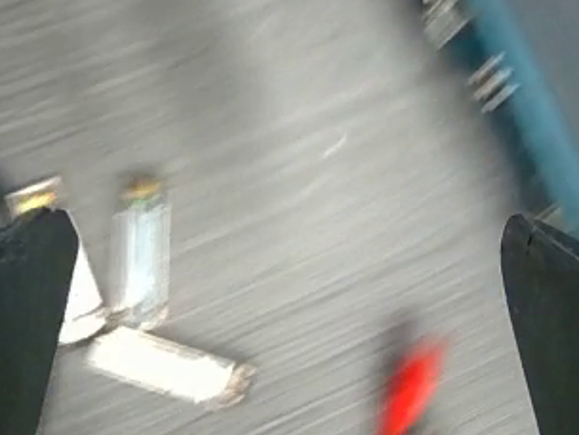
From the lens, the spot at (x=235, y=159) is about 27 cm away.
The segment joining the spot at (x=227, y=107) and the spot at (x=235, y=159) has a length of 2 cm.
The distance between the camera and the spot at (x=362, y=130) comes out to 28 cm.
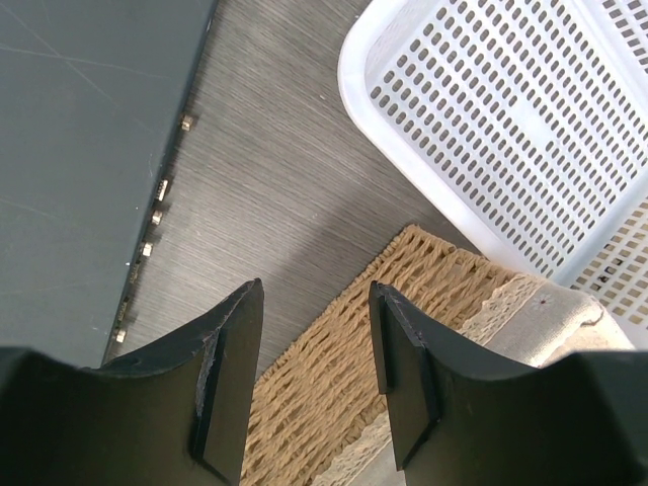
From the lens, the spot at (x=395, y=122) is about 32 cm away.
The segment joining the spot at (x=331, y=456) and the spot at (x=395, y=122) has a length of 24 cm.
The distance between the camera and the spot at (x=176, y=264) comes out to 30 cm.
